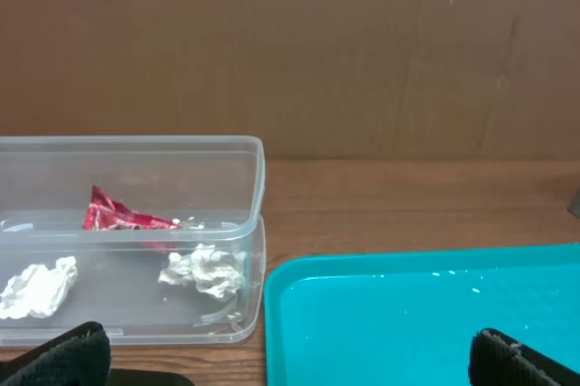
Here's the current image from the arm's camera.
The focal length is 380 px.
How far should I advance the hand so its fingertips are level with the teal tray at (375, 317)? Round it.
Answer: 18 cm ahead.
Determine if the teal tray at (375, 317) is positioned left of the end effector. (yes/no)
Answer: No.
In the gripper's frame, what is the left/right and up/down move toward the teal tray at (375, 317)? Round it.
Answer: Move the gripper 7 cm to the right and 15 cm down.
